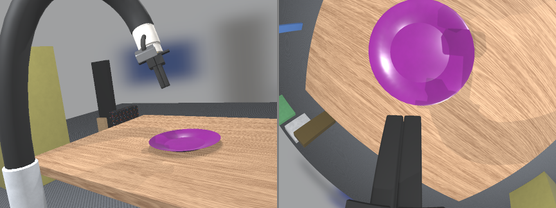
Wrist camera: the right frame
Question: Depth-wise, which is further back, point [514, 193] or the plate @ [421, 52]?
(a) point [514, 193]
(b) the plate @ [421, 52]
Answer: (a)

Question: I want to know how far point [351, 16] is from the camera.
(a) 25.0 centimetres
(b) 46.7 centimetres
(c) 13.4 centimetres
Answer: (a)

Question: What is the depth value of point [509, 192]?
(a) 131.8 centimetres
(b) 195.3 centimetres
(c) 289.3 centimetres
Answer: (a)

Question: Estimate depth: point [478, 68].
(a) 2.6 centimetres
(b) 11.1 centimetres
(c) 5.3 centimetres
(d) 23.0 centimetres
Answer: (d)

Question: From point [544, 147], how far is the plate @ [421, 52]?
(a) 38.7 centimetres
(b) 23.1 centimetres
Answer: (a)

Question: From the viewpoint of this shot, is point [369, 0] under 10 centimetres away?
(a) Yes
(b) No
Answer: (b)

